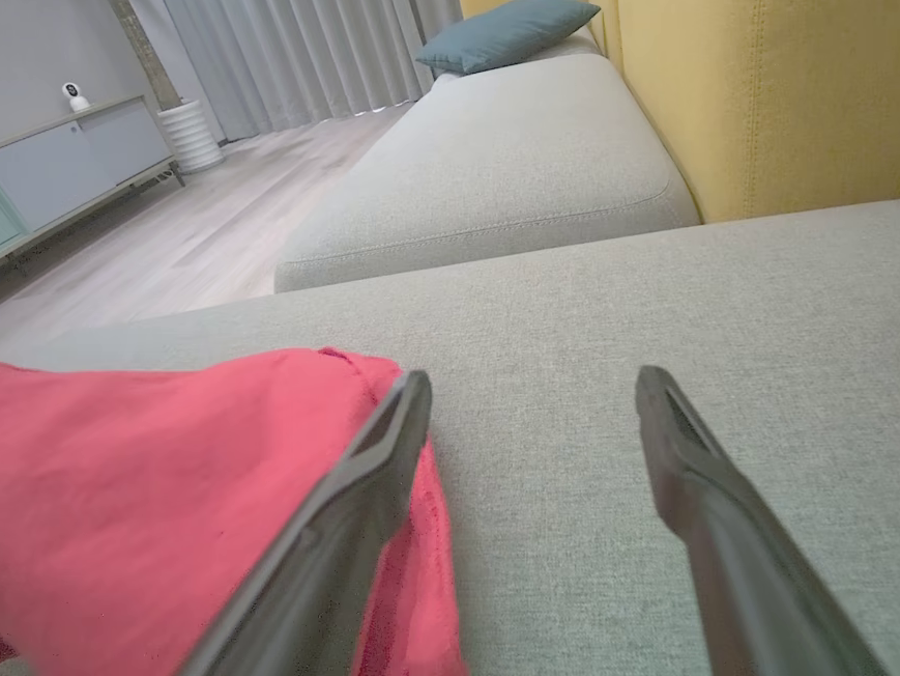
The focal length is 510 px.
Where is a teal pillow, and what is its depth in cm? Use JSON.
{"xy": [499, 36], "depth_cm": 150.1}
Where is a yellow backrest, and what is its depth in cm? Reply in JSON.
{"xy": [840, 60], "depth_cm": 43.3}
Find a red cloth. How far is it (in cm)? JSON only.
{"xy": [94, 490], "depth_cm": 17.9}
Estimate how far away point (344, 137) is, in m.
2.978
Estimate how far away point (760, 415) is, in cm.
23.5
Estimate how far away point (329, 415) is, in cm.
22.2
